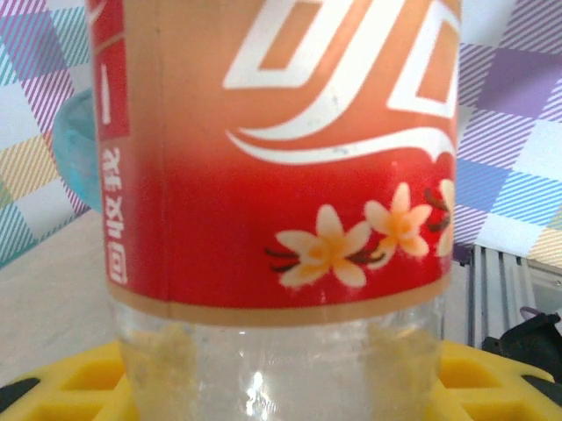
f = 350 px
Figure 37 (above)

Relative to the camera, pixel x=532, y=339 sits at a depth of 34 cm.
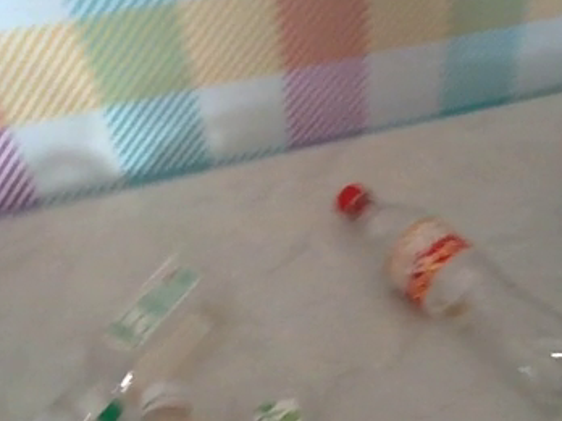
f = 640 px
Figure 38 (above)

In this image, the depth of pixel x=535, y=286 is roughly 51 cm.
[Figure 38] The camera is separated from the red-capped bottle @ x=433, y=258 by 46 cm.
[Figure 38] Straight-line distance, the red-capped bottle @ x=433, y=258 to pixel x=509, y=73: 34 cm.
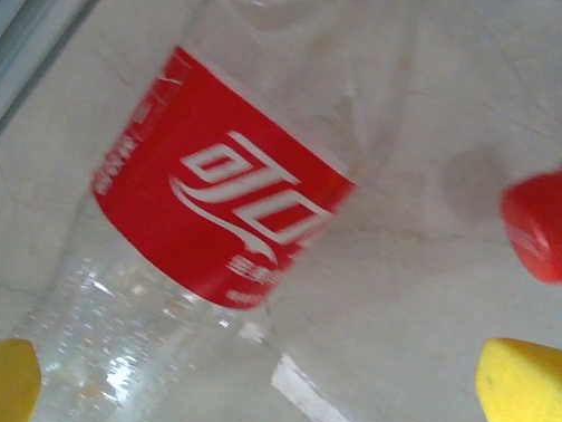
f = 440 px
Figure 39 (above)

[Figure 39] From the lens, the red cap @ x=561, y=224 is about 11 cm away.
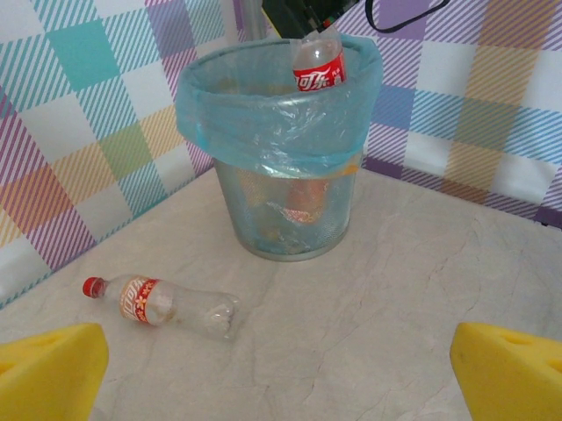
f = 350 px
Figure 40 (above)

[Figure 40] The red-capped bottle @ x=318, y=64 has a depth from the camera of 38 cm.
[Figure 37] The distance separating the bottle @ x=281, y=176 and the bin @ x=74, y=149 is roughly 34 cm.
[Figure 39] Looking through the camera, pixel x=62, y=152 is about 16 cm away.
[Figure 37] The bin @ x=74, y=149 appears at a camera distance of 33 cm.
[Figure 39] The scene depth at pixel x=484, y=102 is 15 cm.
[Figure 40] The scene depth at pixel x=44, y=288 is 57 cm.
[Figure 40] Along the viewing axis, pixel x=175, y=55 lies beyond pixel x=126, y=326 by 17 cm.
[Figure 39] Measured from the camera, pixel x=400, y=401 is 18 cm away.
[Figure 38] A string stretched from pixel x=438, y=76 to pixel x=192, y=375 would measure 41 cm.
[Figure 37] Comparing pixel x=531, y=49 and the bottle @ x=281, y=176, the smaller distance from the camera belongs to the bottle @ x=281, y=176.
